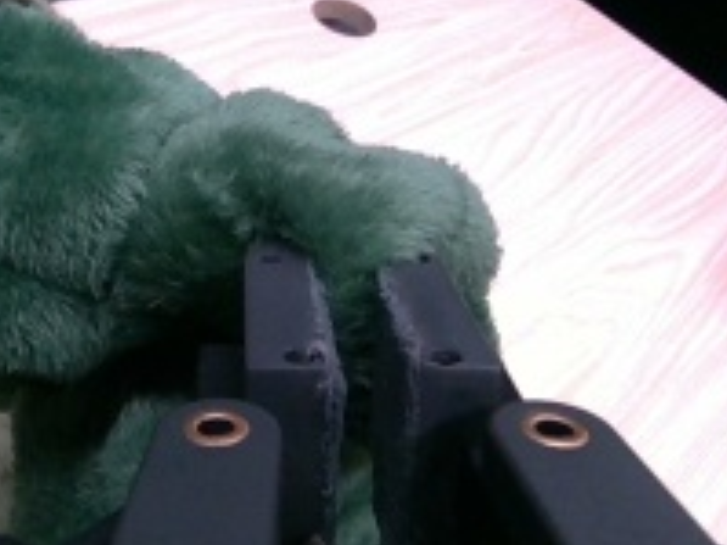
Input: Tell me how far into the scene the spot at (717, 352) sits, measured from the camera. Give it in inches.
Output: Roughly 19 inches.
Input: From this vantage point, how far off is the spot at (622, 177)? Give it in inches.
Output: 22 inches or so.
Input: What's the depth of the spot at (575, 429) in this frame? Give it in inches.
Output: Its depth is about 3 inches.
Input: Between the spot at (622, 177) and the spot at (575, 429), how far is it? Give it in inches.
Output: That's roughly 20 inches.
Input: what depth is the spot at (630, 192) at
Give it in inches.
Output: Maybe 22 inches.
